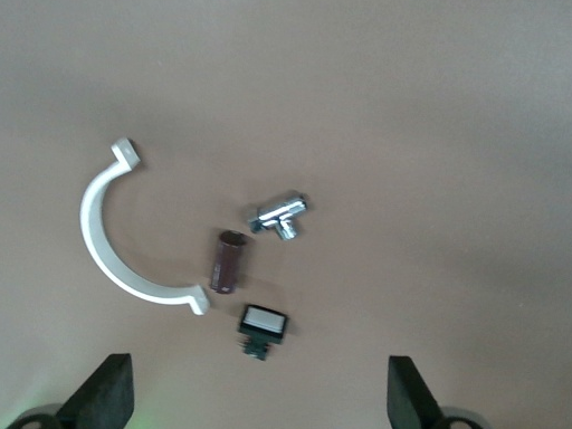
**Figure out whether the point at [327, 350] or the point at [336, 155] is nearer the camera.**
The point at [336, 155].

**Calculate the distance from the white curved bracket seen at [97, 238] to the point at [327, 350]. Use centimeters.**
Roughly 28.3 centimeters.

**If I drew a straight line from the point at [549, 72] to the point at [336, 155], how long would it be? Use centimeters.**
Roughly 18.8 centimeters.

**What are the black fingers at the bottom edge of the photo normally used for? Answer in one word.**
Grasping

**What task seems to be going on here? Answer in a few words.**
Probably picking up small parts

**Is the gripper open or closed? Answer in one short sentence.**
The gripper is open.

